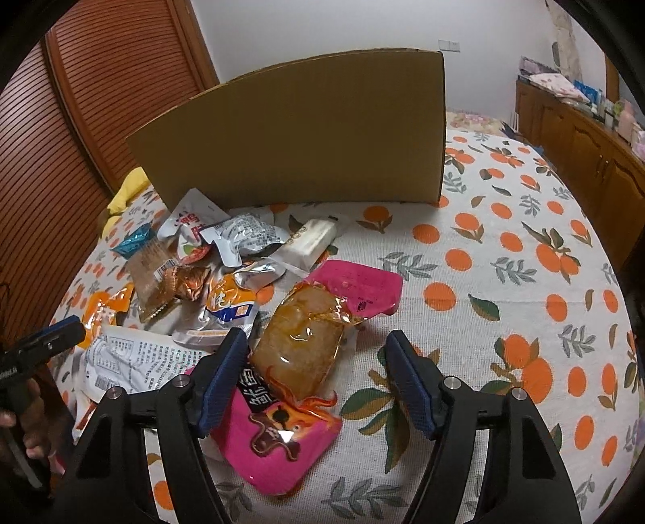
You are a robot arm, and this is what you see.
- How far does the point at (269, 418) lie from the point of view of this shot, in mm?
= 85
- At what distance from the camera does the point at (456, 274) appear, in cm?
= 13.9
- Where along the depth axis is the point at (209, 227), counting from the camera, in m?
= 0.206
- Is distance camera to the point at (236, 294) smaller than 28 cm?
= Yes
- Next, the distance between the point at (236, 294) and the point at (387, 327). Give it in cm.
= 9.2
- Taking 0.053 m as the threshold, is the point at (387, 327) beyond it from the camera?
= Yes
